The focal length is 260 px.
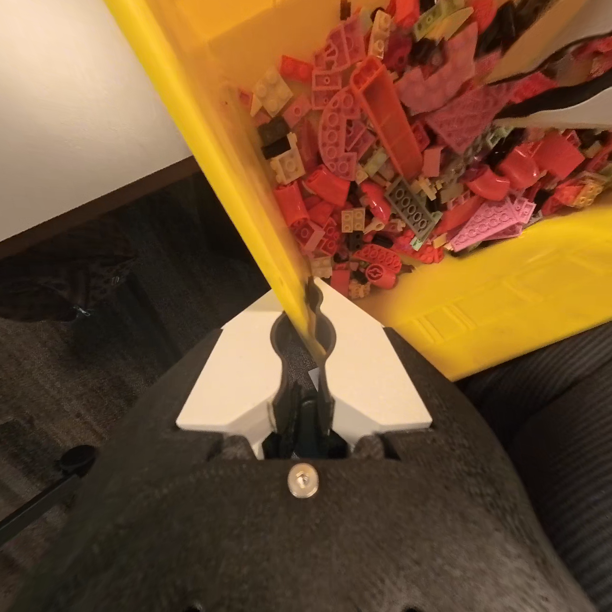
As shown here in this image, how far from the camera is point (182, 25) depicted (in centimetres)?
9.4

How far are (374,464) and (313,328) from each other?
72 mm

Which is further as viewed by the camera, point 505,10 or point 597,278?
point 597,278

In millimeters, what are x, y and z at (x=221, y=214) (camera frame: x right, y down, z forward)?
(-129, -139, 392)

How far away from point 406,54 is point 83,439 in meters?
1.435

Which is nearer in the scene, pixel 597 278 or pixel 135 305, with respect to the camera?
pixel 597 278

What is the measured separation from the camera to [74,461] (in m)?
0.963

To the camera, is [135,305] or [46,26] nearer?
[46,26]

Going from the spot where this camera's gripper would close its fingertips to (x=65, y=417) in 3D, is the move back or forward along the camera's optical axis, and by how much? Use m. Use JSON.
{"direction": "forward", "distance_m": 0.821}

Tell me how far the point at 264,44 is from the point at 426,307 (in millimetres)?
192

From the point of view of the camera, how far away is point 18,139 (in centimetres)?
14.0

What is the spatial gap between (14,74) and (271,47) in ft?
0.435

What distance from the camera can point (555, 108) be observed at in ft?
0.412

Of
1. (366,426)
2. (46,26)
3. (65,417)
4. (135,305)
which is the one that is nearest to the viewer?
(366,426)

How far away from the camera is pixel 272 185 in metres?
0.166

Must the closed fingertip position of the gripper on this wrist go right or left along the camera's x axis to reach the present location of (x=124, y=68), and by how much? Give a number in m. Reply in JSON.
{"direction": "left", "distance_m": 0.095}

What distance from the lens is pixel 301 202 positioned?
0.552ft

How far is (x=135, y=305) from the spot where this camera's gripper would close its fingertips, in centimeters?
90.3

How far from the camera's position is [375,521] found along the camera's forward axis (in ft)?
0.147

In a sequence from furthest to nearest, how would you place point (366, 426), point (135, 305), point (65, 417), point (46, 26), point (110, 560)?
point (65, 417), point (135, 305), point (46, 26), point (366, 426), point (110, 560)

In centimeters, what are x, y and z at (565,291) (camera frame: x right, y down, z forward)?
(17.6, -1.0, 17.4)

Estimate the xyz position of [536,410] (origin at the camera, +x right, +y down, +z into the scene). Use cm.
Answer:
(15.7, 7.1, 17.5)

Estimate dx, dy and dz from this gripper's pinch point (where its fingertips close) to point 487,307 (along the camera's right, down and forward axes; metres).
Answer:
(0.132, 0.016, 0.034)

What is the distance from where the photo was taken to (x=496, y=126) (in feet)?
0.558

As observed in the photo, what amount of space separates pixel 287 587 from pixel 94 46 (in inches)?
8.79

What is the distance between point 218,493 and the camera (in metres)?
0.048

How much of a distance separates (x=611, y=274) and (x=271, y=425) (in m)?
0.240
